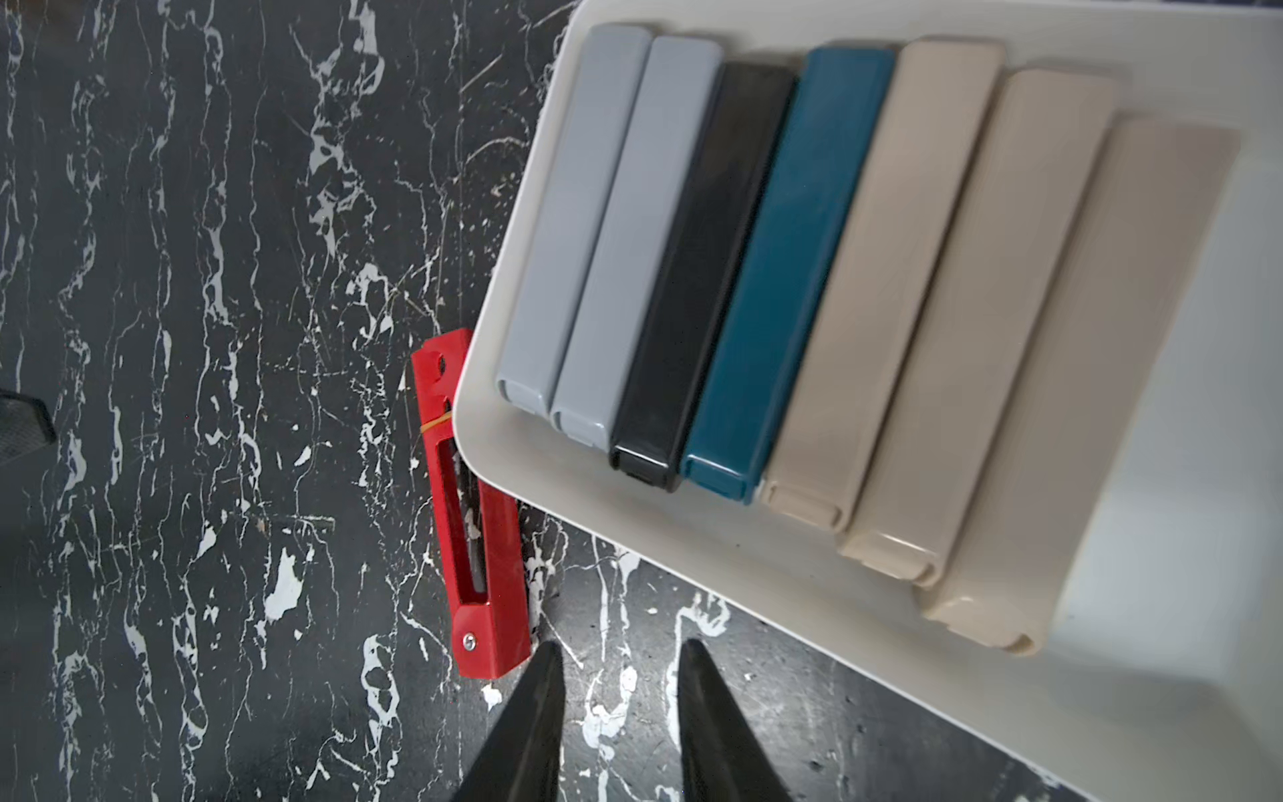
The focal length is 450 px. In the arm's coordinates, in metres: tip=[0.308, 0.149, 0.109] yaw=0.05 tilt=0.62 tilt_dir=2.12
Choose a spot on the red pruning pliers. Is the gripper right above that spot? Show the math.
Red pruning pliers: at (480, 528)
Where the gripper would land: (683, 582)
Error right in the picture: about -0.099 m
Error up in the picture: about 0.006 m
Picture right, in the arm's axes = (cos(yaw), sin(yaw)) = (cos(0.05), sin(0.05)) = (0.999, 0.050)
Picture up, in the arm's axes = (-sin(yaw), cos(yaw)) = (-0.050, 0.999)
Move = error right * picture right + error up * picture up = -0.099 * (0.999, 0.050) + 0.006 * (-0.050, 0.999) = (-0.099, 0.001) m
New position = tip + move = (0.308, 0.149) + (-0.099, 0.001) = (0.209, 0.150) m
Distance to move = sqrt((-0.099)^2 + 0.001^2) = 0.099 m
Lined up (within 0.02 m)? 0.099 >= 0.02, so no
